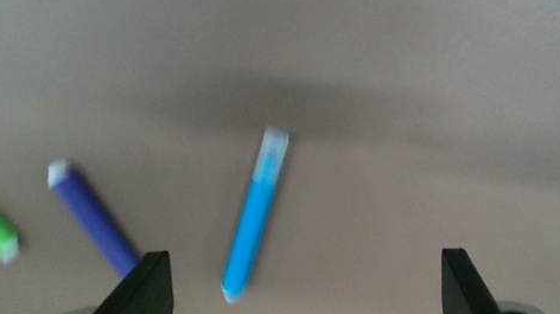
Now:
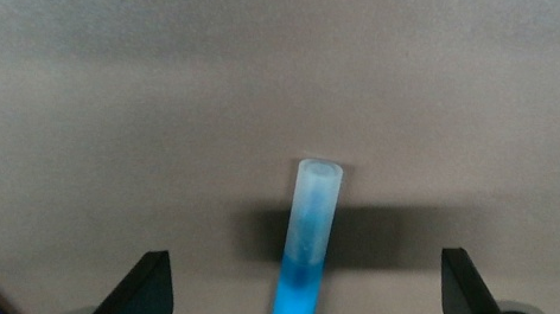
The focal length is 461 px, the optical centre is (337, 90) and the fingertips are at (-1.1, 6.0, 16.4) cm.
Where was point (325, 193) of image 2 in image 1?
[277, 150]
